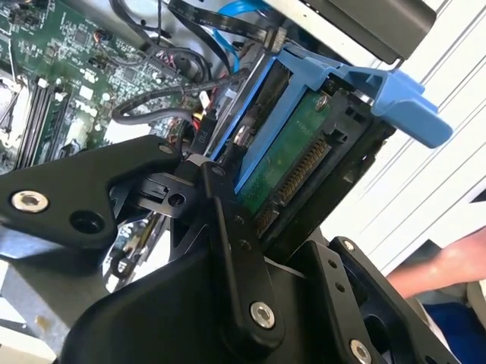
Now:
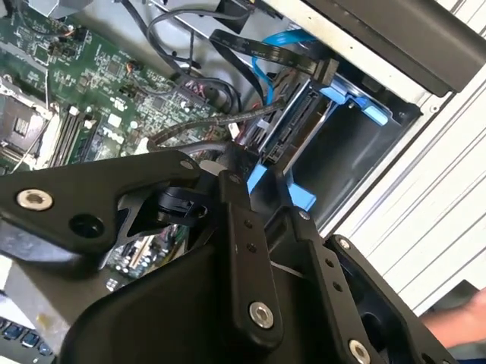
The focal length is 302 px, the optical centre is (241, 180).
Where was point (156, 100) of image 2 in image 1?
[127, 71]
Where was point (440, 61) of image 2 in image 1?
[388, 28]
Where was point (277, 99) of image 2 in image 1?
[241, 68]
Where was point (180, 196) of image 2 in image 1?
moved
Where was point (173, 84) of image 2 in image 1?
[143, 54]
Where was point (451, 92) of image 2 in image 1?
[399, 60]
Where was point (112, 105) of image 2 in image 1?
[82, 76]
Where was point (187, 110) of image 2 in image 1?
[159, 81]
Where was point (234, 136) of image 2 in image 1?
[205, 107]
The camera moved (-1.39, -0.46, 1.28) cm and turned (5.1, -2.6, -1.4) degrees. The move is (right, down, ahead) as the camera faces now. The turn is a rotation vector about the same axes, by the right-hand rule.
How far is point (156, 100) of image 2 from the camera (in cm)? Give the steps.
Same point in image 1: (127, 71)
Lens distortion: small
Corrected for the turn = (127, 71) rotated by (-5.1, 2.6, 1.4) degrees = (148, 99)
Shift in x = 148 - 156 = -8 px, too small to triangulate
Depth by eye: about 33.5 cm
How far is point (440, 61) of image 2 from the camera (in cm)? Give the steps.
Same point in image 1: (388, 28)
Lens distortion: small
Corrected for the turn = (388, 28) rotated by (-5.1, 2.6, 1.4) degrees = (402, 61)
Shift in x = 402 - 440 = -38 px
Pixels from centre = 402 - 241 = 161 px
Depth = (focal length * move right - pixels from centre * move ahead) / shift = (302 * (-1.39) - 161 * 1.28) / (-38) = (-419.78 - 206.08) / (-38) = -625.86 / (-38) = 16.5 cm
